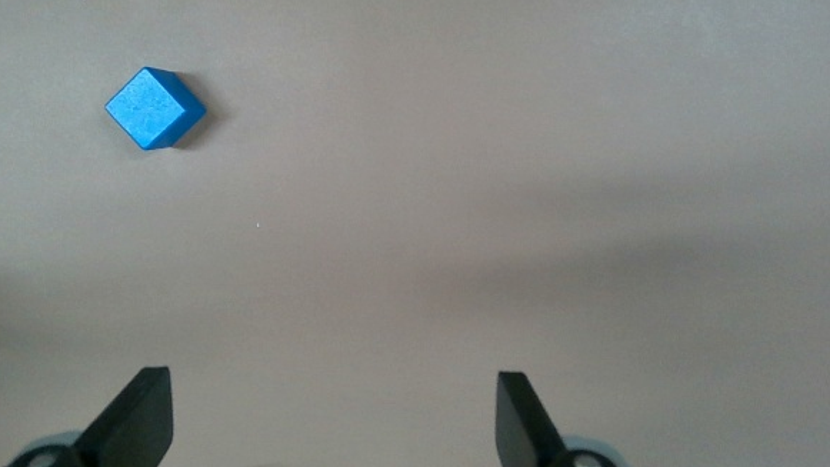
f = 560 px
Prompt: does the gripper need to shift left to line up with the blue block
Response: yes

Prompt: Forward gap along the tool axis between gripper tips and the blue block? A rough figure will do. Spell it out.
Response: eleven inches

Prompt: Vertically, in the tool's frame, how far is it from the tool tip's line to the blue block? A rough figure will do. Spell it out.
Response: up by three inches

